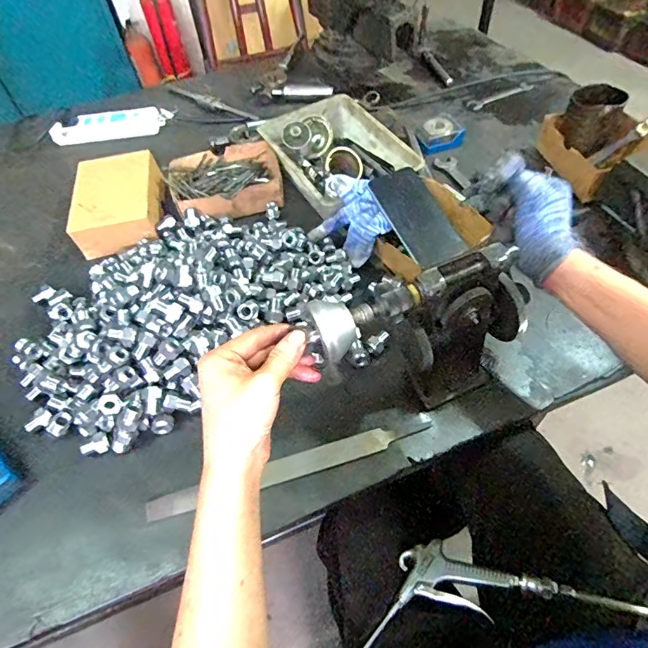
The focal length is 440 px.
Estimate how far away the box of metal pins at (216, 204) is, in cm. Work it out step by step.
Edges: (170, 194), (281, 171)
Actual span ≈ 18.3 cm
Span in the image = √((281 − 170)² + (194 − 171)²) = 113 px
Distance from the camera = focal length × actual span / span in the image = 440 × 18.3 / 113 = 71.3 cm
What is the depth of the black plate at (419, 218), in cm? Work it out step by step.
Edges: (386, 174), (446, 261)
Actual span ≈ 14.5 cm
Span in the image = √((446 − 386)² + (261 − 174)²) = 106 px
Distance from the camera = focal length × actual span / span in the image = 440 × 14.5 / 106 = 60.2 cm
